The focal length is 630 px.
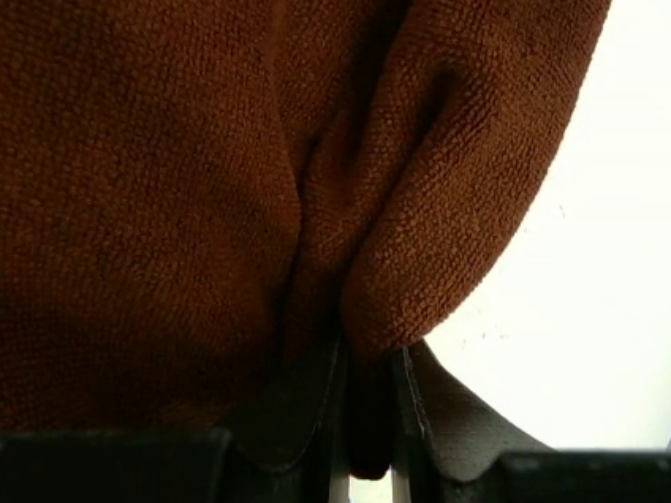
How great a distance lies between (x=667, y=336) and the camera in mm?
433

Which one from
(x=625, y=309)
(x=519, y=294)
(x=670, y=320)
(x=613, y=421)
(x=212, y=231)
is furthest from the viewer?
(x=670, y=320)

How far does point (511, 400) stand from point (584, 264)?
2.93 inches

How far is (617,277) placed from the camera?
32.1 cm

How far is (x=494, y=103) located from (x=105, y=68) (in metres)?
0.07

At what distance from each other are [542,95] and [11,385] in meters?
0.11

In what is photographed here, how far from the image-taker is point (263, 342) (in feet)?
0.43

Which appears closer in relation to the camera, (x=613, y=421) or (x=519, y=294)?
(x=519, y=294)

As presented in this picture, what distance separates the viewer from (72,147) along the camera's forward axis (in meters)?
0.10

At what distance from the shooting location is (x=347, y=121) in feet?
0.44

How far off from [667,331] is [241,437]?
0.43 metres

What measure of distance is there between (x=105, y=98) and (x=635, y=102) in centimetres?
26.0

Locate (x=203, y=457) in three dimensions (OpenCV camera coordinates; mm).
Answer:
(-7, 11, 34)

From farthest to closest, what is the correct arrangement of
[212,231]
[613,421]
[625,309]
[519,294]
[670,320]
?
1. [670,320]
2. [613,421]
3. [625,309]
4. [519,294]
5. [212,231]

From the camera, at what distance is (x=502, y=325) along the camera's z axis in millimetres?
233

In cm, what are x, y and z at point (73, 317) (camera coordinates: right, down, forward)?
(-4.2, 1.1, 10.3)

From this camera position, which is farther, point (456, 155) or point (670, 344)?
point (670, 344)

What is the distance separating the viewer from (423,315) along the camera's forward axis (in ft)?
0.40

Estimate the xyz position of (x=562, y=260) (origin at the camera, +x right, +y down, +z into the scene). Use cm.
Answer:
(9.7, 0.4, 26.1)

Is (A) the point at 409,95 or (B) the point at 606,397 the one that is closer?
(A) the point at 409,95

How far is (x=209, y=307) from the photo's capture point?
4.64 inches

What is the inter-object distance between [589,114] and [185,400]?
201mm

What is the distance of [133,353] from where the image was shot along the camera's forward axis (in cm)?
11.2
